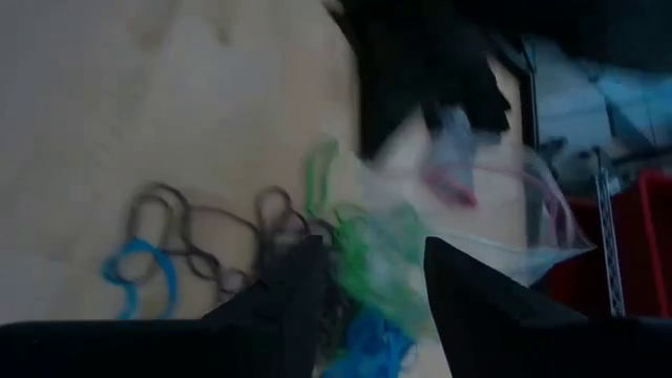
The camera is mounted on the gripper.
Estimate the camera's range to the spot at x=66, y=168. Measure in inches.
8.1 inches
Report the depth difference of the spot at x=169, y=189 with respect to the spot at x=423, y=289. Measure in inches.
-4.8 inches
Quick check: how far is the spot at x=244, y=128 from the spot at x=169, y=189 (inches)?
3.1 inches
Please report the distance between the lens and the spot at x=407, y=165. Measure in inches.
15.3 inches
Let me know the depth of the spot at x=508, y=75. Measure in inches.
23.2 inches
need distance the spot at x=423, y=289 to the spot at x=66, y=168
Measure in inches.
12.6 inches
